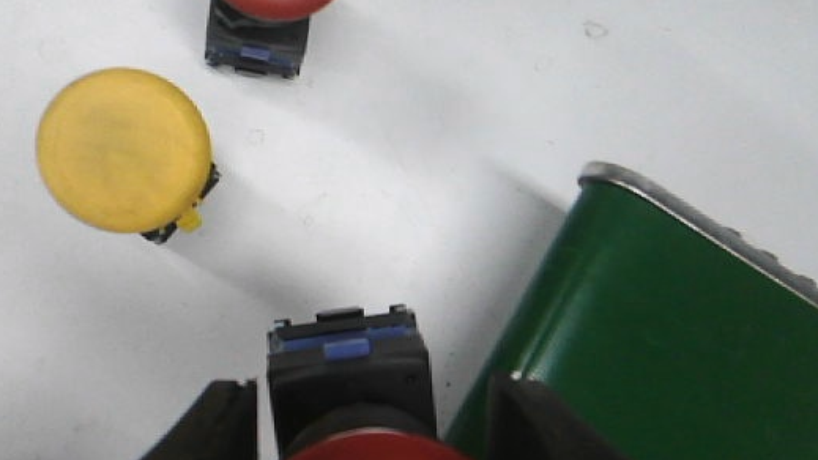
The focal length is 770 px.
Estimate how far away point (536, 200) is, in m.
0.278
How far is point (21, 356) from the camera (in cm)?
24.5
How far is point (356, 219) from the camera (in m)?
0.265
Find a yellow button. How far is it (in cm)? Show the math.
Pixel: (122, 140)
Edge pixels: (38, 150), (210, 150)
Size in the image = 210 - 38 = 172 px
Actual size ~ 3.8 cm
Distance from the camera = focal length * actual size / size in the image = 770 * 3.8 / 172 = 17.0 cm
